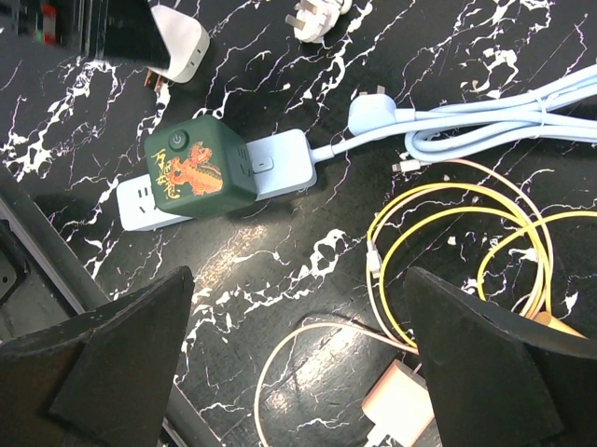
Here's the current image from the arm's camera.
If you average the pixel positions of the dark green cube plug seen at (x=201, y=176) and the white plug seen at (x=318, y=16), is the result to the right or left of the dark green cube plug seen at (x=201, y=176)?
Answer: right
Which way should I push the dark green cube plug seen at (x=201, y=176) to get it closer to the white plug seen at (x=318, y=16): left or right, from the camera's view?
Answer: right
